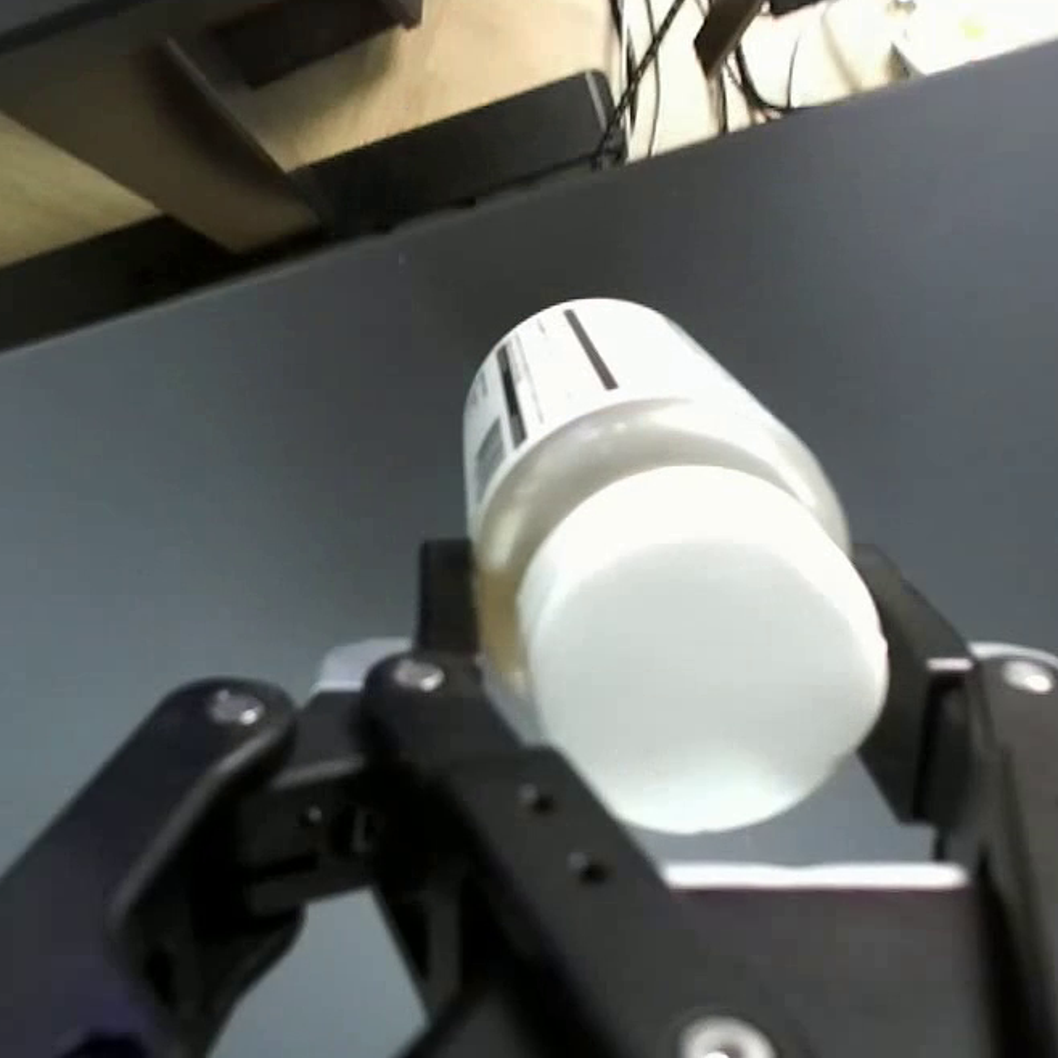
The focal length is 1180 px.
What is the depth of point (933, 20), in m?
1.05
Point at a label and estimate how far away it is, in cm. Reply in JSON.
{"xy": [598, 352], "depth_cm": 18.2}
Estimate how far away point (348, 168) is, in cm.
98.4
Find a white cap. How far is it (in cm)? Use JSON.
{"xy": [705, 645], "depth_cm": 13.6}
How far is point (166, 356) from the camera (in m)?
0.30
